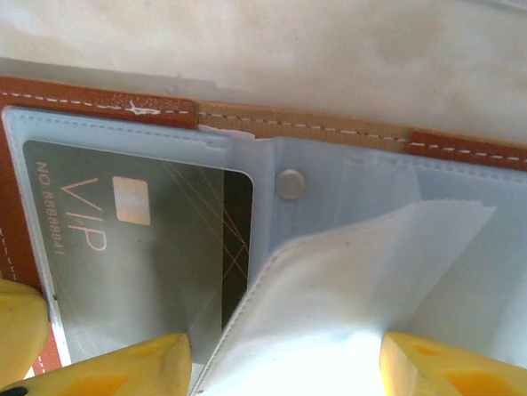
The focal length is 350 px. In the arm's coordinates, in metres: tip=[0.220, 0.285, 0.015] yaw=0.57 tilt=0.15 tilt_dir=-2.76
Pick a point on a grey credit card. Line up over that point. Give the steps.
Grey credit card: at (145, 235)
Spot straight below the gripper: (287, 348)
Gap right in the image ≈ -0.036 m
Gap up in the image ≈ 0.031 m
Image right, in the arm's axes = (cos(yaw), sin(yaw)) = (cos(0.57), sin(0.57)) = (0.842, 0.540)
Image up, in the arm's axes = (-sin(yaw), cos(yaw)) = (-0.540, 0.842)
Move = gap right × image right + gap up × image up = -0.036 × (0.842, 0.540) + 0.031 × (-0.540, 0.842) = (-0.047, 0.007) m
New position = tip + move = (0.220, 0.285) + (-0.047, 0.007) = (0.173, 0.292) m
Distance to move = √((-0.047)² + 0.007²) = 0.048 m
Lined up before moving (within 0.02 m)? 0.048 ≥ 0.02, so no
